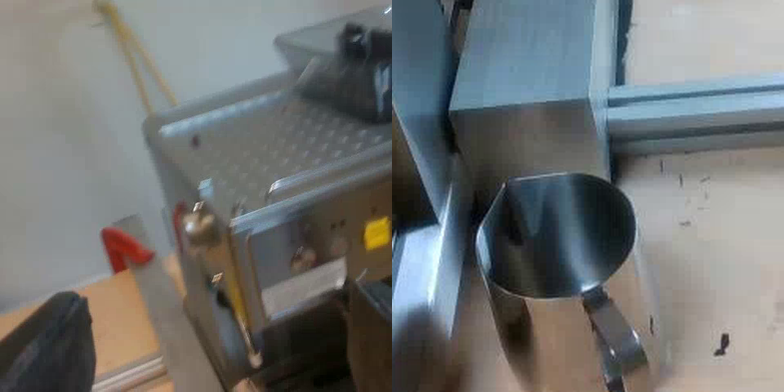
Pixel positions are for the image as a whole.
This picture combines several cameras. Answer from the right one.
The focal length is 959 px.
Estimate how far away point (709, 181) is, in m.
0.53
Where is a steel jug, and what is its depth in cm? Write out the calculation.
Pixel: (548, 347)
Opposite edges: (492, 316), (643, 281)
Apparent size = √((643 − 492)² + (316 − 281)²) = 155 px
Real size ≈ 6.7 cm
Distance from the camera = focal length × real size / apparent size = 959 × 6.7 / 155 = 41.5 cm
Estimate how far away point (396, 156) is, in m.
0.46
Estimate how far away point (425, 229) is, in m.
0.48
